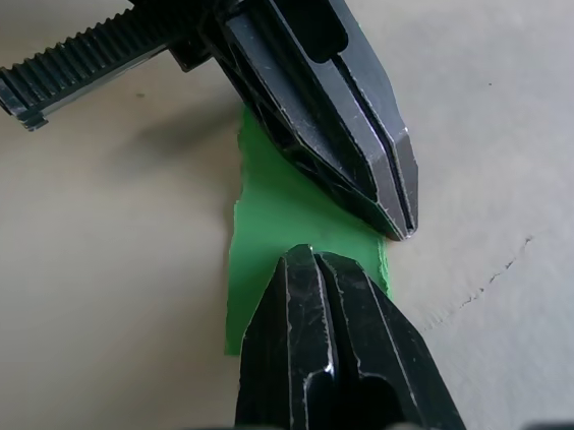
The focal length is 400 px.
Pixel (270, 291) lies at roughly eight centimetres from the camera.
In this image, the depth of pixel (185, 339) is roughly ten centimetres.
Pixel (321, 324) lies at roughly six centimetres from the camera.
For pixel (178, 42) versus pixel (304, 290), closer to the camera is pixel (304, 290).
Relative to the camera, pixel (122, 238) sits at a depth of eleven centimetres.
